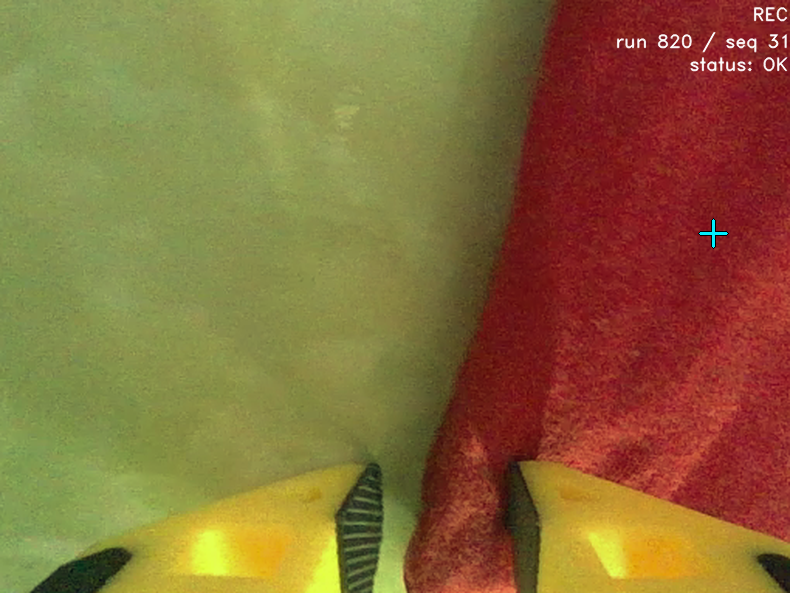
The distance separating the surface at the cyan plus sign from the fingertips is 2 inches.
